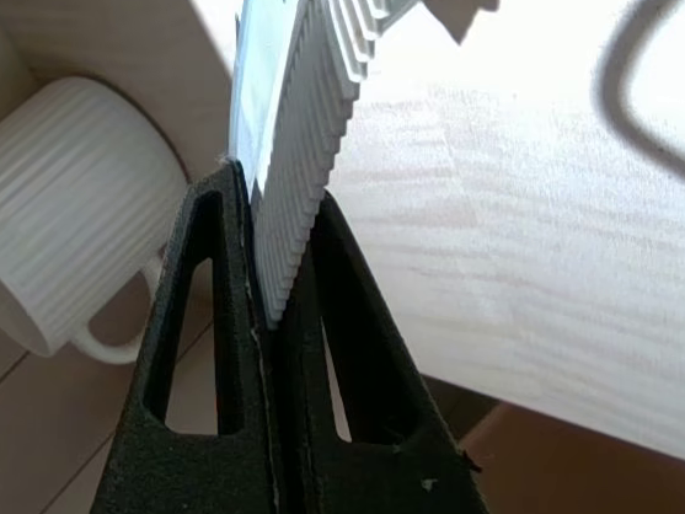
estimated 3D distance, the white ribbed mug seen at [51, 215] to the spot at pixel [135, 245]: 4.3 centimetres
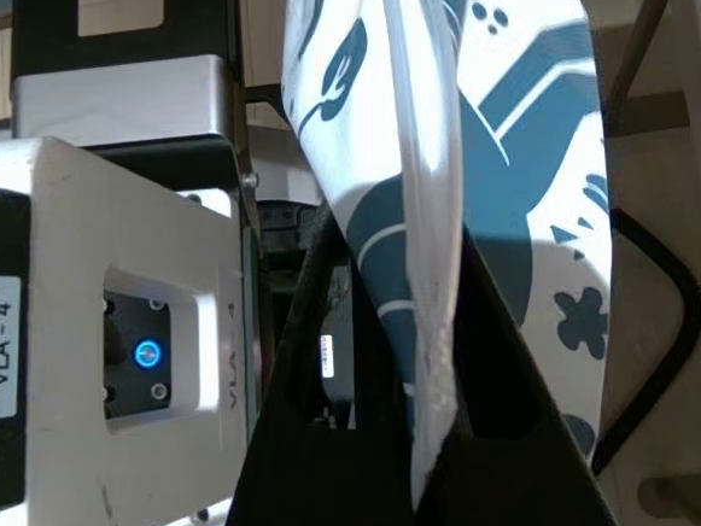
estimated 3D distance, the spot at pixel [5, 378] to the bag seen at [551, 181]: 16.8 centimetres
